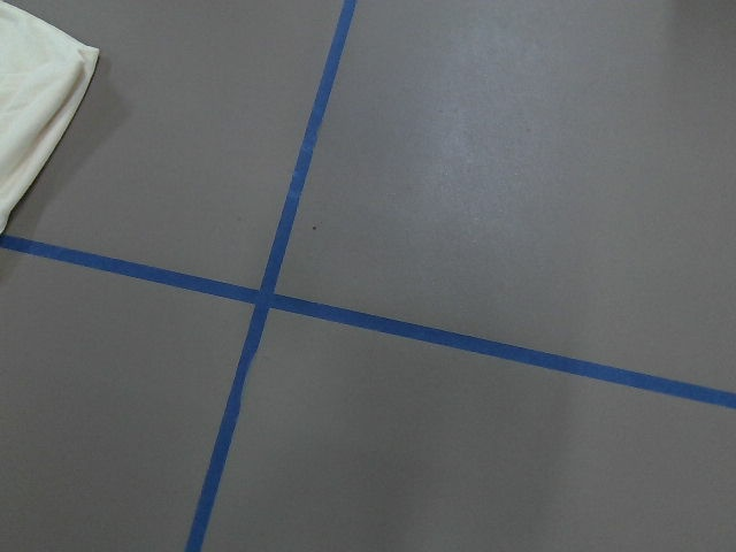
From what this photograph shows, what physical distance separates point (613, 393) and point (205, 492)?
27.0cm

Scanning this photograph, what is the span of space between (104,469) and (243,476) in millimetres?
90

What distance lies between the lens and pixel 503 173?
1.270 ft

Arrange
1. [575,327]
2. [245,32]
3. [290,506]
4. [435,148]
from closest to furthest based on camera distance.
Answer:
[290,506], [575,327], [435,148], [245,32]

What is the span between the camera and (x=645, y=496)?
0.33 meters

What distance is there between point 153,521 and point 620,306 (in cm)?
33.5

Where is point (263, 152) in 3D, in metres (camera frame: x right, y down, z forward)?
(-0.078, -0.090, 0.393)

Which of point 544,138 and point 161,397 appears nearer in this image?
point 161,397

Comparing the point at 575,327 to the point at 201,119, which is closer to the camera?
the point at 575,327

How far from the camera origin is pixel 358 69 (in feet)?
1.34

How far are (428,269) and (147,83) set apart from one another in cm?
25.8

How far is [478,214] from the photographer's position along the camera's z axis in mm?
379

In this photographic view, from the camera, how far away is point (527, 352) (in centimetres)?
35.5

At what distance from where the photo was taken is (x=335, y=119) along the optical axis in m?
0.40

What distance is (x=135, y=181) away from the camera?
38.8 centimetres

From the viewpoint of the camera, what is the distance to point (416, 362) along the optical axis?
13.93 inches

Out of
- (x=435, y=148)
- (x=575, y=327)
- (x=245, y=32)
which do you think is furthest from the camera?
(x=245, y=32)

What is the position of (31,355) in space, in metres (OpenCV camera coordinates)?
(-0.228, 0.055, 0.358)

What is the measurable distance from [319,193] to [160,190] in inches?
4.54

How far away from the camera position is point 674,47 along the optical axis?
16.21 inches

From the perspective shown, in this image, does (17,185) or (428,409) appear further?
(17,185)

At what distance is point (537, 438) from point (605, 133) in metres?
0.23

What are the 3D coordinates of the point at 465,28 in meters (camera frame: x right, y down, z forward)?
(0.075, -0.193, 0.417)
